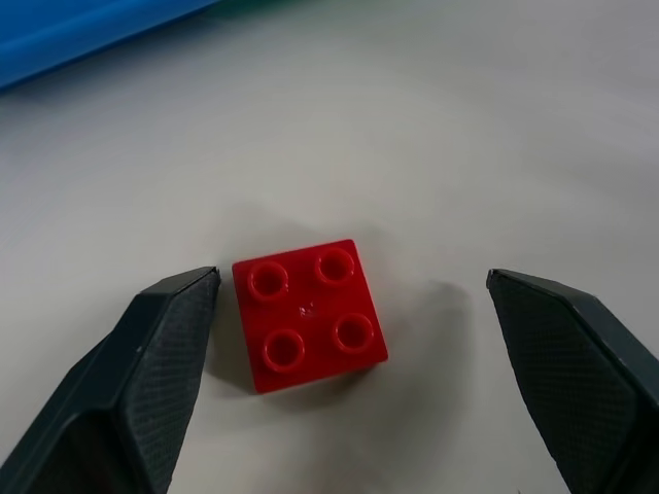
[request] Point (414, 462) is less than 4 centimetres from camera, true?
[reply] no
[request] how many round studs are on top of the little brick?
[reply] four studs
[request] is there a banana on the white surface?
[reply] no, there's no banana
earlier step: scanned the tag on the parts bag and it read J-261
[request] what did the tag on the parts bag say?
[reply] it said J-261
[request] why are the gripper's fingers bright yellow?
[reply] they aren't yellow, the gripper's fingers are black.
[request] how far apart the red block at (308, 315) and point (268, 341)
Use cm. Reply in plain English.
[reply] A straight line from the red block at (308, 315) to point (268, 341) would be 1.2 centimetres long.
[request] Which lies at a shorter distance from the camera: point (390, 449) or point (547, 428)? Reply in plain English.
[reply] Of point (390, 449) and point (547, 428), the lower depth value goes to point (547, 428).
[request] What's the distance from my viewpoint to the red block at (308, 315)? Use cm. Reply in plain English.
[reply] From the viewpoint of this photo, the red block at (308, 315) is 9.9 centimetres away.
